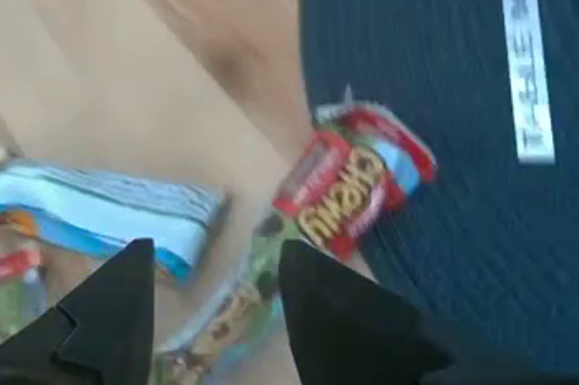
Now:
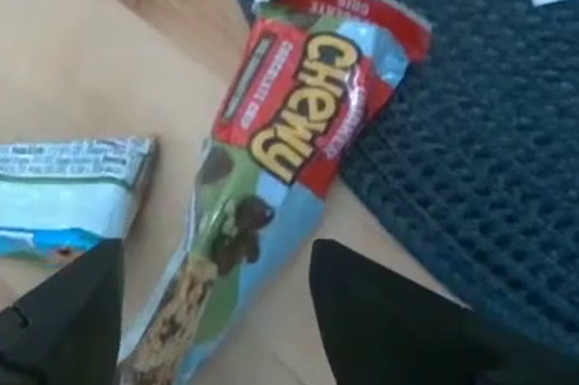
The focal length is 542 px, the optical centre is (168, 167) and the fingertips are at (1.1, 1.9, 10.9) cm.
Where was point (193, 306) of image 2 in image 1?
[239, 318]
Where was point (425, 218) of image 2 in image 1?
[414, 291]
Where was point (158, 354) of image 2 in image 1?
[210, 345]
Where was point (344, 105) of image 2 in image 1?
[367, 201]
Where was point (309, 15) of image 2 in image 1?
[355, 132]
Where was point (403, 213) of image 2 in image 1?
[399, 283]
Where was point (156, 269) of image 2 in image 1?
[215, 285]
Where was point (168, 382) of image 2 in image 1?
[210, 368]
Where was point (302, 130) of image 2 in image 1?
[335, 213]
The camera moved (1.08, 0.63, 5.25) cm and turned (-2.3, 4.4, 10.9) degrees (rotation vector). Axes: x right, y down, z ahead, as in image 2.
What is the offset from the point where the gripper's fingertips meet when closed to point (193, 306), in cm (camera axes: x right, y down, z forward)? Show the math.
In image 1: (239, 318)
Lens distortion: small, but the shift is too small to rely on once the turn is undone
Estimated depth ≈ 11.2 cm
Right of the camera = (x − centre x) × depth ÷ focal length = (193 − 168) × 11.2 ÷ 542 = 0.5 cm
Down from the camera = (y − centre y) × depth ÷ focal length = (306 − 167) × 11.2 ÷ 542 = 2.9 cm
Offset = (right, down, depth) − fingertips = (0.5, 2.9, 11.2) − (1.1, 1.9, 10.9) = (-0.6, 1.0, 0.3) cm
Between the fingers? maybe
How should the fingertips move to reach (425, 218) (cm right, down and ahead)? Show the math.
In image 1: (414, 291)
Lens distortion: small
With the camera's turn undone = (414, 291) rotated by (2.3, -4.4, -10.9) degrees = (380, 222)
Parallax in x = 380 − 425 = -45 px
Pixels from centre = 380 − 168 = 212 px
Depth = (focal length × move right − pixels from centre × move ahead) ÷ parallax = (542 × 1.08 − 212 × 5.25) ÷ (-45) = (585.36 − 1113) ÷ (-45) = -527.64 ÷ (-45) = 11.7 cm
Right of the camera = (x − centre x) × depth ÷ focal length = (425 − 168) × 11.7 ÷ 542 = 5.5 cm
Down from the camera = (y − centre y) × depth ÷ focal length = (218 − 167) × 11.7 ÷ 542 = 1.1 cm
Offset = (right, down, depth) − fingertips = (5.5, 1.1, 11.7) − (1.1, 1.9, 10.9) = (4.4, -0.8, 0.8) cm
Between the fingers? maybe
